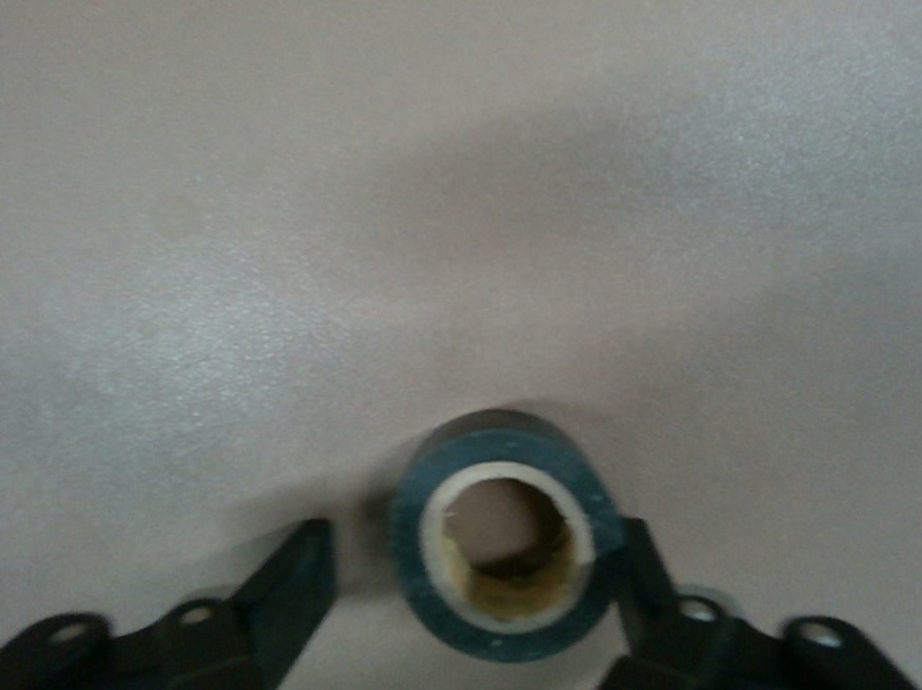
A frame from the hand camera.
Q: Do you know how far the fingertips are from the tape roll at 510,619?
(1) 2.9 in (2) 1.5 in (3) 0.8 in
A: (2)
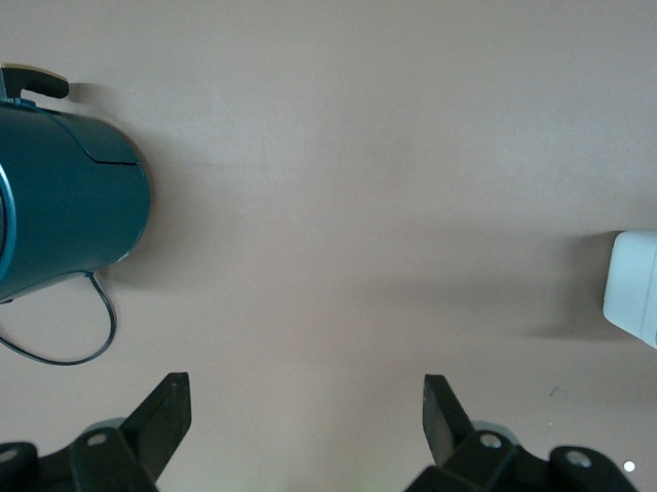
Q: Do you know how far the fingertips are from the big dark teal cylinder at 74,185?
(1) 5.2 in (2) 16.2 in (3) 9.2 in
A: (2)
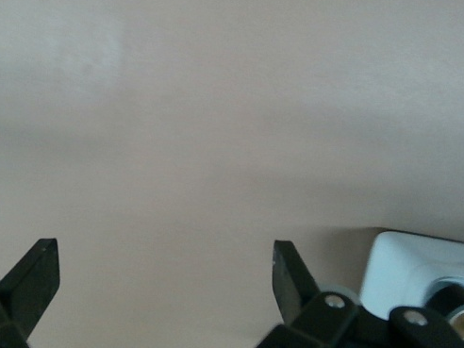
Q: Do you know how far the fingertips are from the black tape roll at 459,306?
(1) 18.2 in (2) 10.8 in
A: (2)
